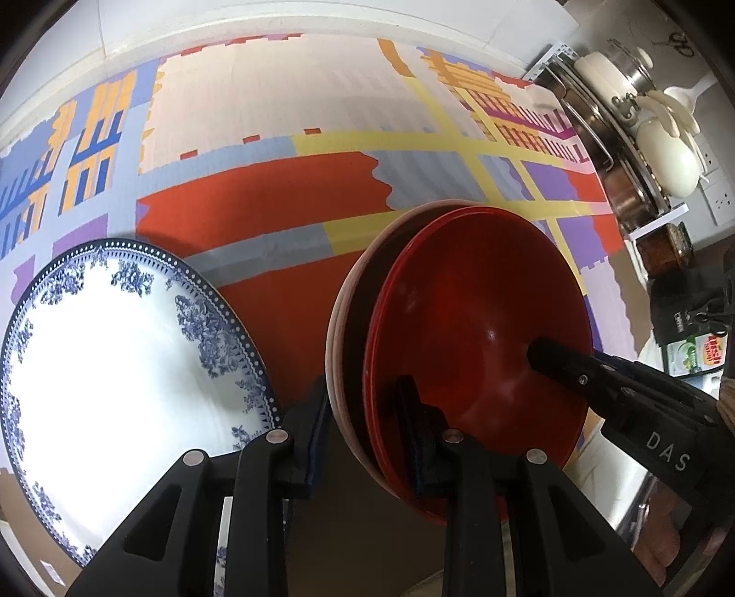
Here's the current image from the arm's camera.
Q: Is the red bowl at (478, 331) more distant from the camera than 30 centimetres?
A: no
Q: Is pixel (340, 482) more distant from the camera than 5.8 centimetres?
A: yes
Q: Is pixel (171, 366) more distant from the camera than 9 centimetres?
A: yes
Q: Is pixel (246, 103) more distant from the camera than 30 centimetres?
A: no
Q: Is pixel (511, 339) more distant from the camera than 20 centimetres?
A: no
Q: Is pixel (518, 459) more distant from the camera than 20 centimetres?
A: no
